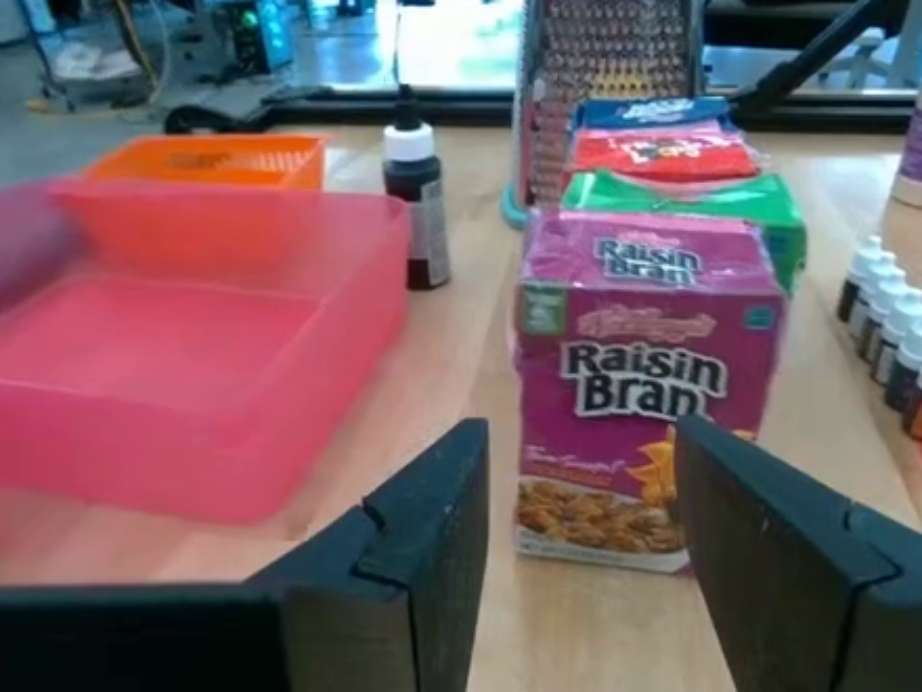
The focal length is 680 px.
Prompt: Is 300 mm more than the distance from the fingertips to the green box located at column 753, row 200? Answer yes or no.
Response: yes

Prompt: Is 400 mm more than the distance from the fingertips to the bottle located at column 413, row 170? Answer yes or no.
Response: yes

